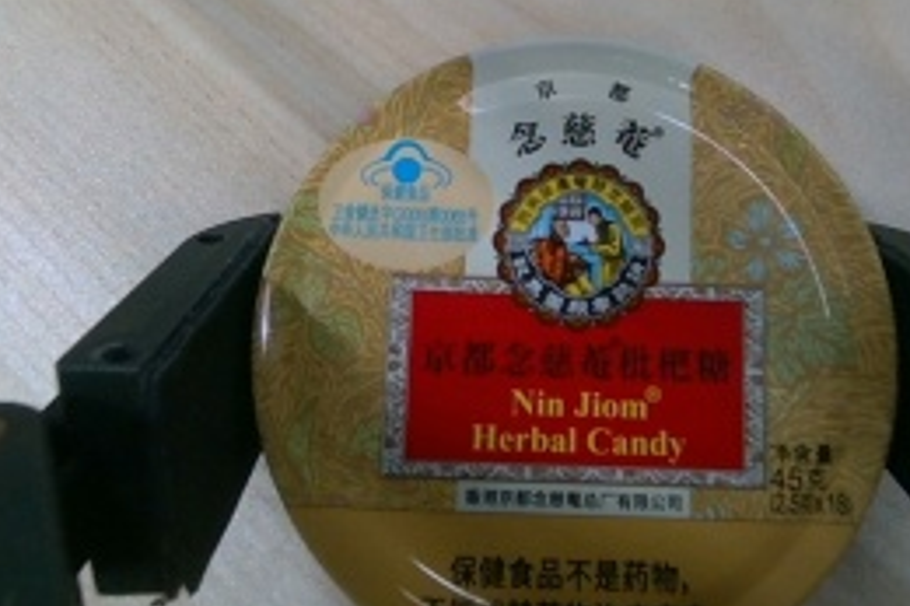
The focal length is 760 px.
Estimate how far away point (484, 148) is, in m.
0.074
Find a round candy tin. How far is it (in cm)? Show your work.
Pixel: (579, 348)
Edges: (261, 328), (891, 335)
Apparent size = sqrt((891 - 261)^2 + (335 - 328)^2) = 630 px
Physical size: about 6.0 cm
Depth = focal length * physical size / apparent size = 760 * 6.0 / 630 = 7.2 cm
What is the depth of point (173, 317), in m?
0.068
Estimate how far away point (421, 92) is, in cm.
7.5
